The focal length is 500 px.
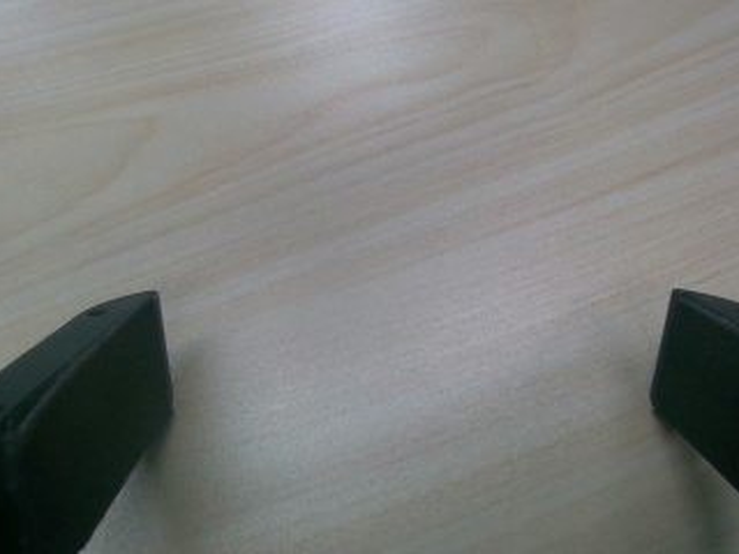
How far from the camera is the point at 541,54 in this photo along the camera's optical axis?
0.15 meters

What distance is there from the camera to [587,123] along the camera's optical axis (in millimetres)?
137

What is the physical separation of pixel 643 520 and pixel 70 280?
0.13 m

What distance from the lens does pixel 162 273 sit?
0.380ft

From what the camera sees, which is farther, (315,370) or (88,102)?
(88,102)

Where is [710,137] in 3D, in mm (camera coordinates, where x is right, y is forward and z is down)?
(92, 137, -38)

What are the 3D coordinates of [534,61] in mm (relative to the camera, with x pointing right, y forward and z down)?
(48, 146, -63)

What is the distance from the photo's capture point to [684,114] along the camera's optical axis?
140mm

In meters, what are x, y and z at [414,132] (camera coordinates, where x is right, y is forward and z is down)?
(0.012, 0.134, -0.039)

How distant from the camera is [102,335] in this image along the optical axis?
0.07m

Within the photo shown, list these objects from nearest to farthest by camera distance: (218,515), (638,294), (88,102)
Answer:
(218,515), (638,294), (88,102)

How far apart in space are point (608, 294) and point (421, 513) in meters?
0.07

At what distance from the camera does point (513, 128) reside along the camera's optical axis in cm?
13.6

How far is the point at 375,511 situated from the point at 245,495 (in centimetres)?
2.5

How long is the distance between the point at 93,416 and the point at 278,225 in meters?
0.07

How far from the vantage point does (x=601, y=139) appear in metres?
0.14

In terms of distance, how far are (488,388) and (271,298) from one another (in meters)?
0.05

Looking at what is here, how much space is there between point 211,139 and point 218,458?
0.265 ft

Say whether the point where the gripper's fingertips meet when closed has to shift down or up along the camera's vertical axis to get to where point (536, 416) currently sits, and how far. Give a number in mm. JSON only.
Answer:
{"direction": "down", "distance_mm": 22}

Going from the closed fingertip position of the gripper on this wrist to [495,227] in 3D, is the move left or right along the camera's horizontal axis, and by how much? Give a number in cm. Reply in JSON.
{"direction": "right", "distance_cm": 2.3}

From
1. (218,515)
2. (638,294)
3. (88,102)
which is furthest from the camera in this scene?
(88,102)

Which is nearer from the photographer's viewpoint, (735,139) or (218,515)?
(218,515)

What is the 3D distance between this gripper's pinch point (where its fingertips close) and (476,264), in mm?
21

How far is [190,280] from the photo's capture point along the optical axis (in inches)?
4.53

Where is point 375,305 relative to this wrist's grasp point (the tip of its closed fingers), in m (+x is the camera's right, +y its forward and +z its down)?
(-0.006, 0.000, -0.001)

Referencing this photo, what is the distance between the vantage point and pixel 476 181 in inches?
5.05

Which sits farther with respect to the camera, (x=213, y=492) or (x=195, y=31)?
(x=195, y=31)
